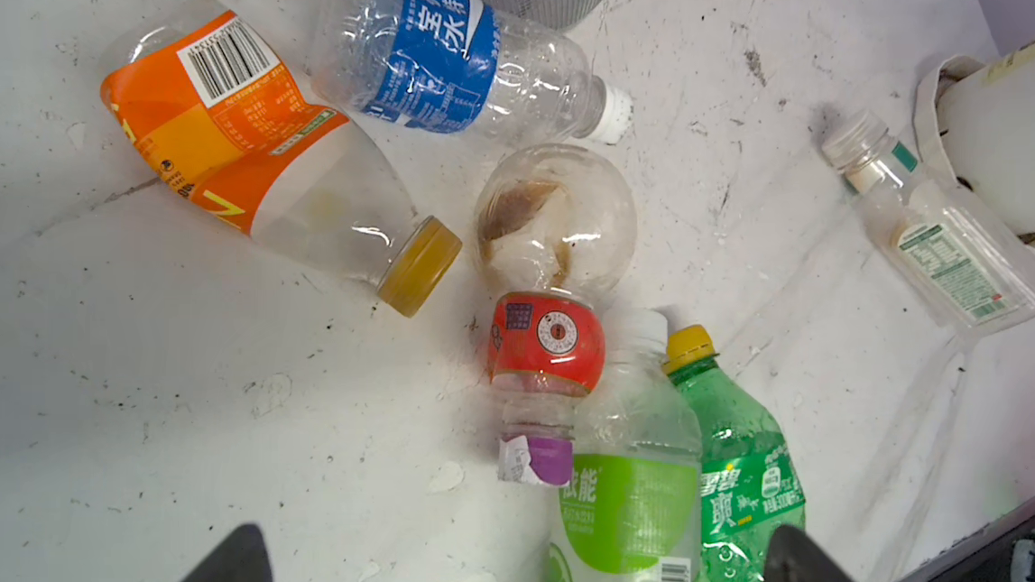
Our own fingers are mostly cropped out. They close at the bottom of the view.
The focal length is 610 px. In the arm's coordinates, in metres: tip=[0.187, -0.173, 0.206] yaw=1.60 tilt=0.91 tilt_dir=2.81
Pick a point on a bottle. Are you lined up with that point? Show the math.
Bottle: at (254, 151)
Where the gripper would land if it went straight down: (330, 507)
Error right in the picture ≈ -0.049 m
Error up in the picture ≈ 0.129 m
Picture right, in the arm's axes = (cos(yaw), sin(yaw)) = (cos(1.60), sin(1.60)) = (-0.029, 1.000)
Picture up, in the arm's axes = (-sin(yaw), cos(yaw)) = (-1.000, -0.029)
Move = error right × picture right + error up × picture up = -0.049 × (-0.029, 1.000) + 0.129 × (-1.000, -0.029) = (-0.128, -0.053) m
Goal = tip + move = (0.187, -0.173) + (-0.128, -0.053) = (0.059, -0.226) m
Length of the move = √((-0.128)² + (-0.053)²) = 0.139 m
Lined up (within 0.02 m)? 0.139 ≥ 0.02, so no
